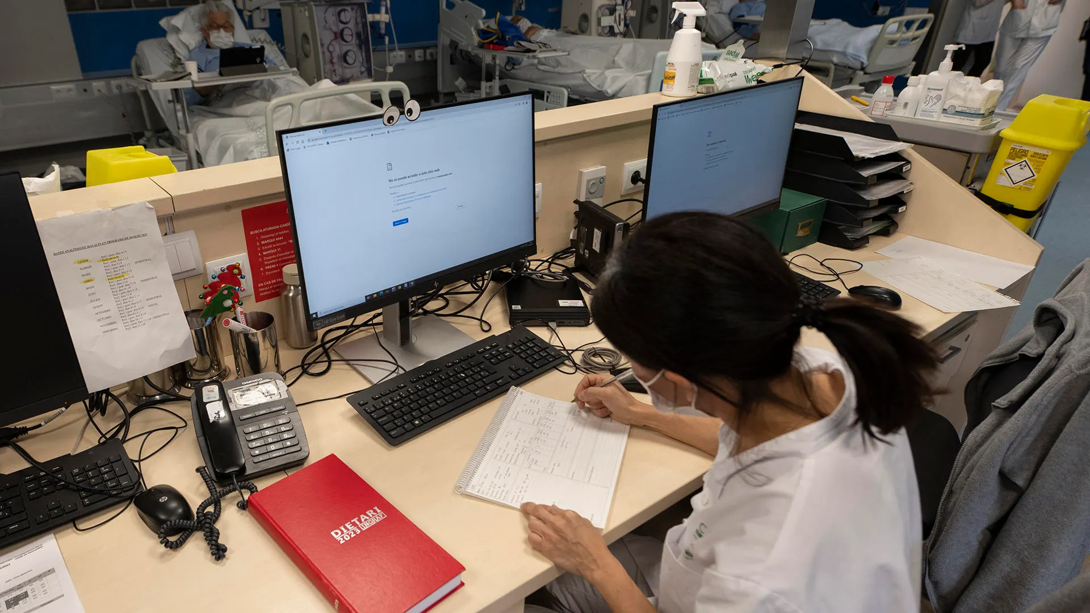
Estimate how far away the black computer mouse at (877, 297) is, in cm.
156.2
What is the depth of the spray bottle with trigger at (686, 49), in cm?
176.4
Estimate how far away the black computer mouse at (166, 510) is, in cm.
88.8
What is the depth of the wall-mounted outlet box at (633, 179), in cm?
181.9
